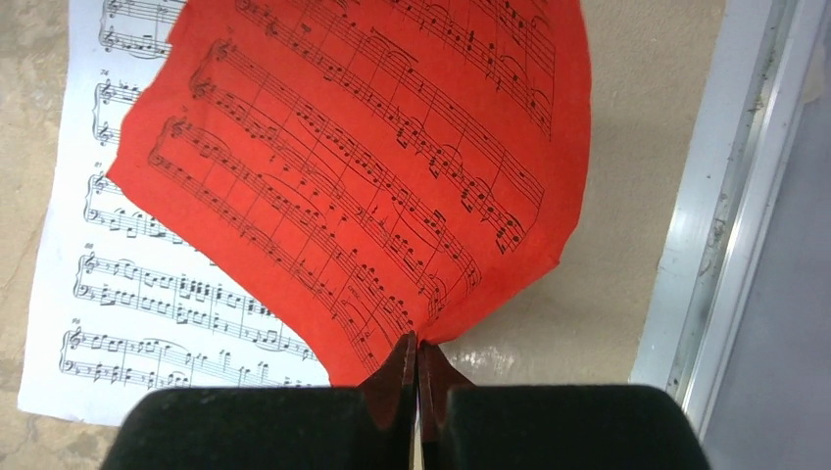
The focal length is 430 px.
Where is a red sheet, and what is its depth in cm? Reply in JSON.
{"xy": [353, 149], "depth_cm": 18.4}
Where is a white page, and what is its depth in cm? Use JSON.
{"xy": [145, 322], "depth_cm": 22.1}
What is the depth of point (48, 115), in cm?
21.7
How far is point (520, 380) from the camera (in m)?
0.19
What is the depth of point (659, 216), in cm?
17.3
